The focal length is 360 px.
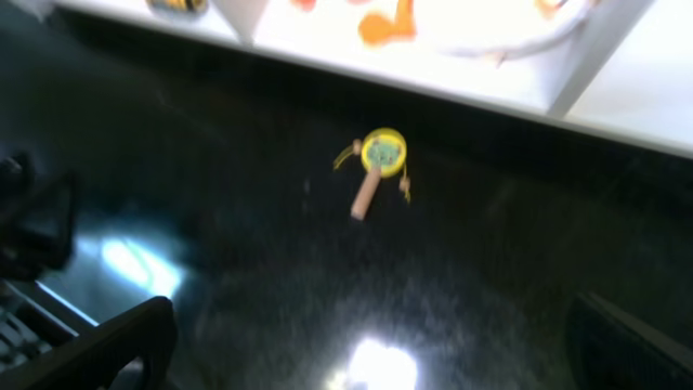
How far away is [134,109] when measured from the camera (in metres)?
0.51

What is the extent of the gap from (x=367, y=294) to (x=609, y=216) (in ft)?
0.80

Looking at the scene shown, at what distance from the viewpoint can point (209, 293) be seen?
41.3 centimetres

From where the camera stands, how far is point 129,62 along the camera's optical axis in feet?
1.75

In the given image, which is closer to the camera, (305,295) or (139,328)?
(139,328)

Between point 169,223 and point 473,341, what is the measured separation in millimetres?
378

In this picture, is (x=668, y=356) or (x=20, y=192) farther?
(x=20, y=192)

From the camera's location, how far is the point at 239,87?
469 millimetres

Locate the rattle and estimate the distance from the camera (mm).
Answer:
(378, 163), 381 mm

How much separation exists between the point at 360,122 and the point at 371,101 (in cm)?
3.0

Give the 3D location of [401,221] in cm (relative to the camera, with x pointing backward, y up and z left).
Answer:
(-37.8, -2.5, -6.0)

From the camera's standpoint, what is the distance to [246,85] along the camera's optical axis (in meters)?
0.47

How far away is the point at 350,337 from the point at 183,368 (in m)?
0.20

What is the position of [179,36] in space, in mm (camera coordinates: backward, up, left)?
(-516, 237, 242)

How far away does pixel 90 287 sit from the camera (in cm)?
45.6

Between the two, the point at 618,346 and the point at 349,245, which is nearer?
the point at 618,346

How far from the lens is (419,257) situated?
365 millimetres

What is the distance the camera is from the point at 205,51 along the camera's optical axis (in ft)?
1.63
